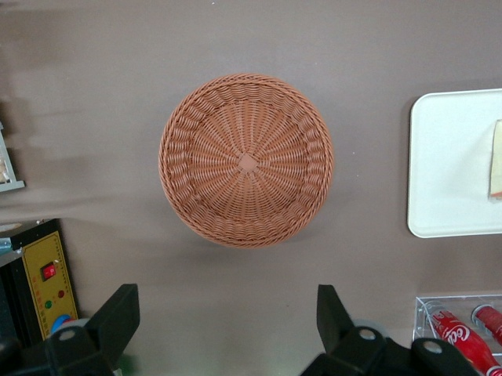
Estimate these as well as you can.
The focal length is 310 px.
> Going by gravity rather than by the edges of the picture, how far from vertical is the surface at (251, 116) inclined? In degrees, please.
89°
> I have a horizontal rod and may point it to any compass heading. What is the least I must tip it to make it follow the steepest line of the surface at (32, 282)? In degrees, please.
88°
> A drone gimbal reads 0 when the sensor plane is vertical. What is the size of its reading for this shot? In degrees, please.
80°
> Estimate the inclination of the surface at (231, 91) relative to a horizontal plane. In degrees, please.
59°
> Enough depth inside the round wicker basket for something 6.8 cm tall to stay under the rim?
no
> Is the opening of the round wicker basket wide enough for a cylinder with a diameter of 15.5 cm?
yes
